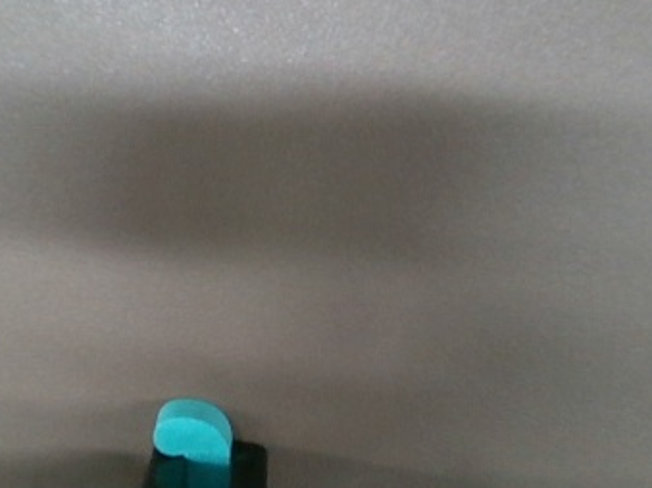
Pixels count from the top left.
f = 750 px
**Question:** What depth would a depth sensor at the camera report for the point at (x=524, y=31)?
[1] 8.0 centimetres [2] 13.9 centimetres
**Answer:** 2

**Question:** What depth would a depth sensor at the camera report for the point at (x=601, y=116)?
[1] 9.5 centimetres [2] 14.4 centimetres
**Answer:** 2

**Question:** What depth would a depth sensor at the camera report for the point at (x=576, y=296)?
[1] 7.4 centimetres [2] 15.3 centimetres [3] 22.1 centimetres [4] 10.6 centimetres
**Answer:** 2

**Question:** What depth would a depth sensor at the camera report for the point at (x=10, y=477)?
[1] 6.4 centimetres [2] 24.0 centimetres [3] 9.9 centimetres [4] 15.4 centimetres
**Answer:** 4

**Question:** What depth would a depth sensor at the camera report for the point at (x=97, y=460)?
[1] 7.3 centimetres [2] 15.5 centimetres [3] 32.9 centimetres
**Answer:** 2

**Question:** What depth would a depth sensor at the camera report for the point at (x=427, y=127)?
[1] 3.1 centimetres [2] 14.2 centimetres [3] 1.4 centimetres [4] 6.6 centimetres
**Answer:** 2

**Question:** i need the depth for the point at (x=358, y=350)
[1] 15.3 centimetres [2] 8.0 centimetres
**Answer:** 1

